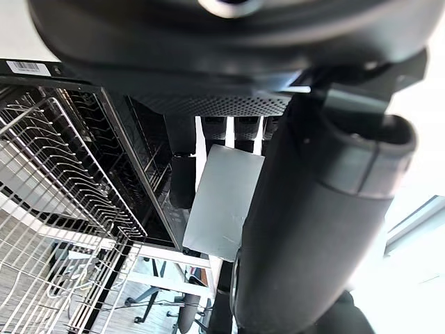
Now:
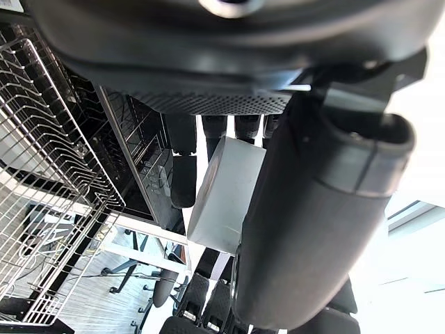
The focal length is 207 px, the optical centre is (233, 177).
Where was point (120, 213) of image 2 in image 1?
[143, 243]
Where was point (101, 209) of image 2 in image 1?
[125, 242]
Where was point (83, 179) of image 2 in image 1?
[107, 215]
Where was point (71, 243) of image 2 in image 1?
[100, 279]
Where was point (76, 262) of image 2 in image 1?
[106, 298]
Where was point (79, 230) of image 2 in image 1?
[106, 265]
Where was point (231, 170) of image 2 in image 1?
hidden
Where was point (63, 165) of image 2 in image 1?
[88, 205]
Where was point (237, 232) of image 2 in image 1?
hidden
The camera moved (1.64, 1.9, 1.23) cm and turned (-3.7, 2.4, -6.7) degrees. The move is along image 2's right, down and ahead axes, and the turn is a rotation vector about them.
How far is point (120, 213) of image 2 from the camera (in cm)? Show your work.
Same point in image 1: (143, 243)
Lens distortion: small
Corrected for the turn = (143, 243) rotated by (3.7, -2.4, 6.7) degrees = (128, 218)
Shift in x = 128 − 120 = 8 px, too small to triangulate
Estimated depth ≈ 65.8 cm
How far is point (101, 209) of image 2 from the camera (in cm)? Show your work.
Same point in image 1: (125, 242)
Lens distortion: small
Corrected for the turn = (125, 242) rotated by (3.7, -2.4, 6.7) degrees = (109, 215)
Shift in x = 109 − 101 = 8 px, too small to triangulate
Estimated depth ≈ 62.8 cm
